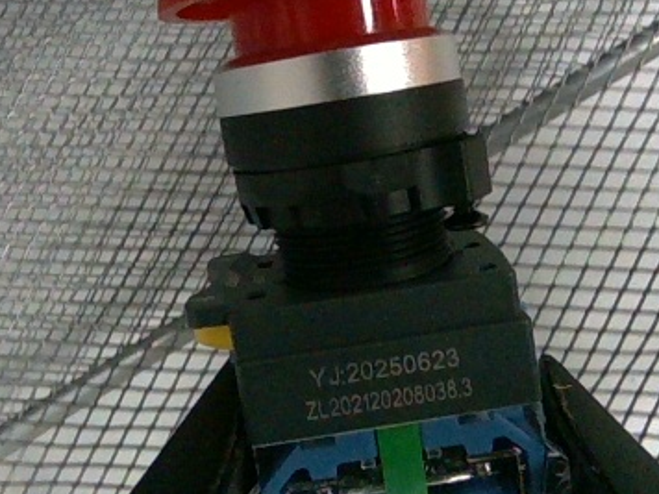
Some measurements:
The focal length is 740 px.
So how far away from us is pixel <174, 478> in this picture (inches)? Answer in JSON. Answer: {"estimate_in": 3.0}
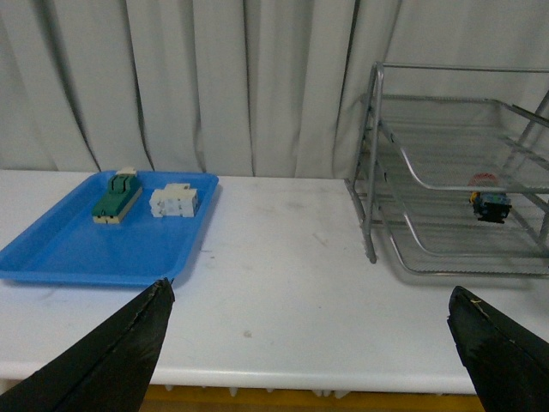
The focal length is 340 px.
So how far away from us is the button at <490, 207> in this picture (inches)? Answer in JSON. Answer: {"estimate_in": 20.5}
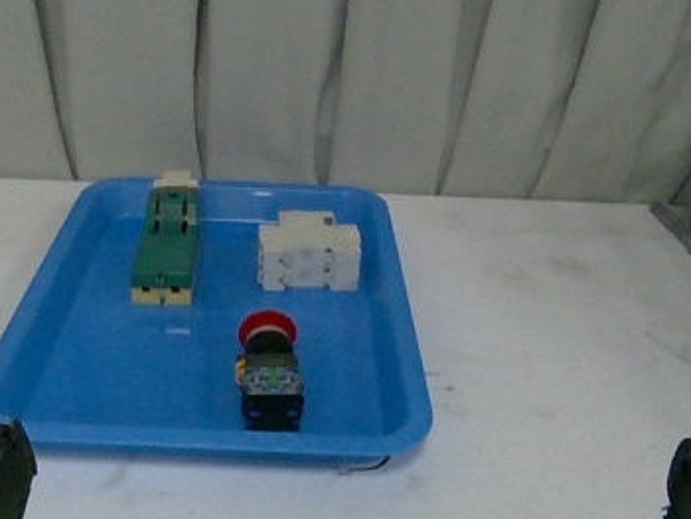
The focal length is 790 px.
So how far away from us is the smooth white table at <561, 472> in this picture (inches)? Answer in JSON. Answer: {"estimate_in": 18.5}
